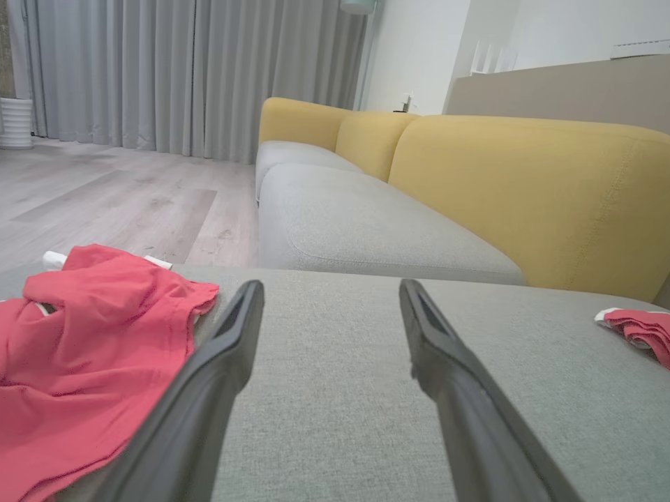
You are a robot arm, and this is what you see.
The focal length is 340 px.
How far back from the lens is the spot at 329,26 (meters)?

Approx. 3.325 meters.

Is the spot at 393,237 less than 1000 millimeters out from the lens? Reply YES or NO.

YES.

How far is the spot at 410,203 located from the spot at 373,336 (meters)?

Approx. 0.860 meters.

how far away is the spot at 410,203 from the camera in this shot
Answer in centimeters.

Approx. 112.2 centimeters.

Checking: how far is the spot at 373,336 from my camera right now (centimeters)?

Approx. 32.3 centimeters.

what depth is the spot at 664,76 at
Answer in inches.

Approx. 33.3 inches.

